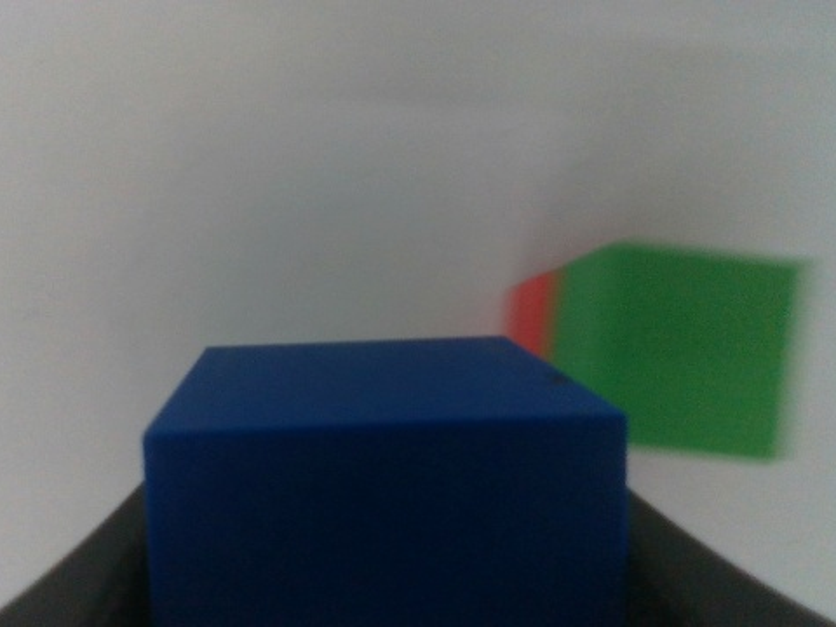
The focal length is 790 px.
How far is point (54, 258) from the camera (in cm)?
28.7
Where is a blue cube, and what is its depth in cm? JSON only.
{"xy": [389, 476], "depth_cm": 8.7}
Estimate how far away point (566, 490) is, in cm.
9.0
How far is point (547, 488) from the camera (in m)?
0.090
